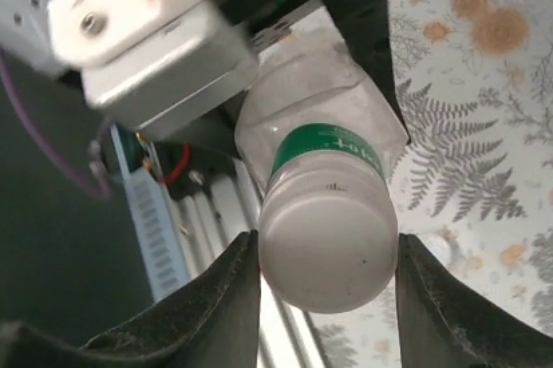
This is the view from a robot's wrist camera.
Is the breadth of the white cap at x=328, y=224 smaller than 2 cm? no
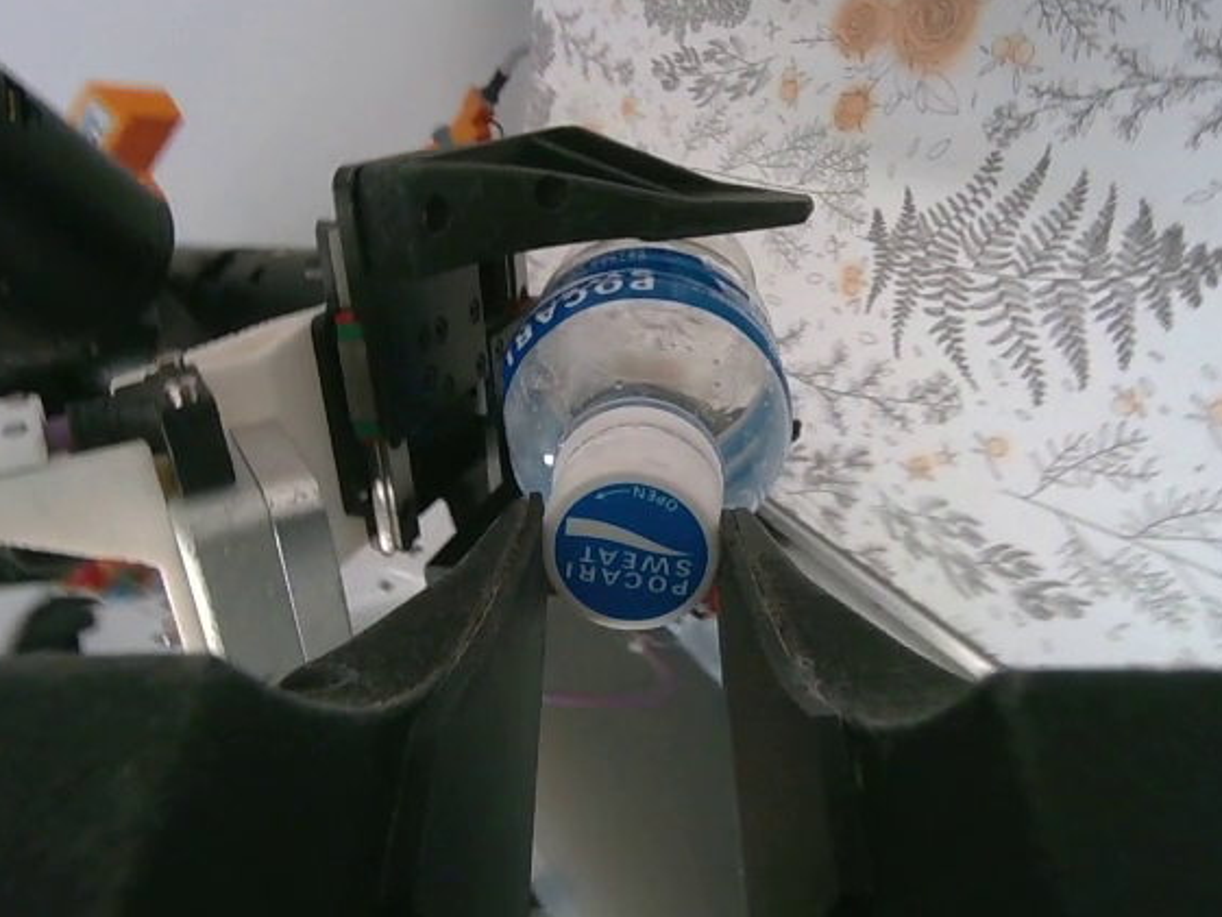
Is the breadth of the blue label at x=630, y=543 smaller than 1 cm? no
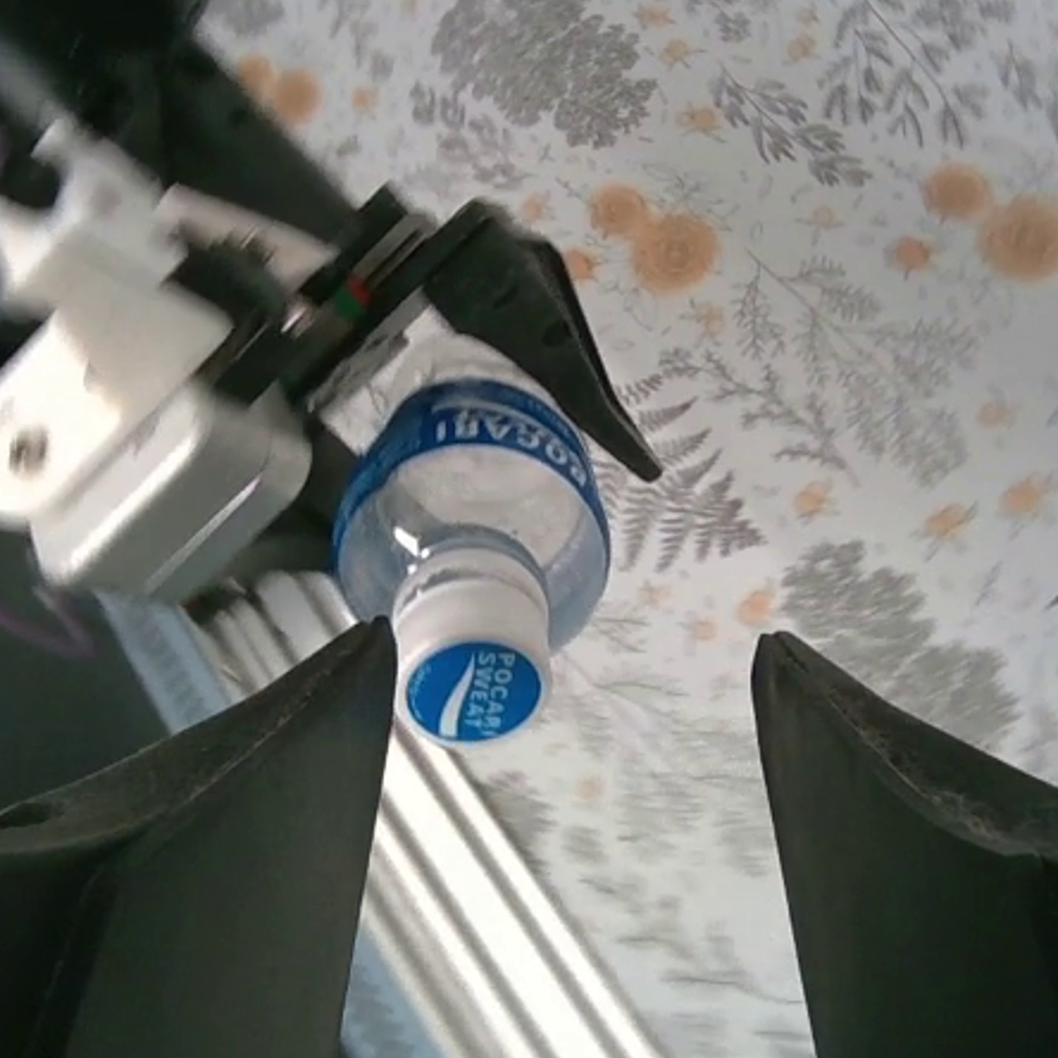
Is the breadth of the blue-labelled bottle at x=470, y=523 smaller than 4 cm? no
